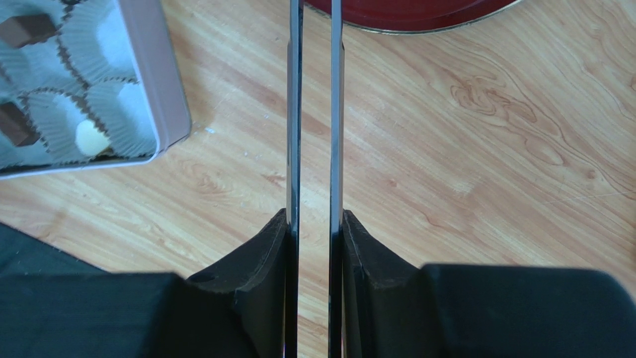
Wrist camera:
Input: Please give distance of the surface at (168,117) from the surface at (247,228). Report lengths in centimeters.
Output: 13.6 centimeters
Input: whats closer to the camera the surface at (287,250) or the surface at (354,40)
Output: the surface at (287,250)
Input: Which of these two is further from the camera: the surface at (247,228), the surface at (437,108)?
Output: the surface at (247,228)
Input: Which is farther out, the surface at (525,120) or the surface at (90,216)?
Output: the surface at (90,216)
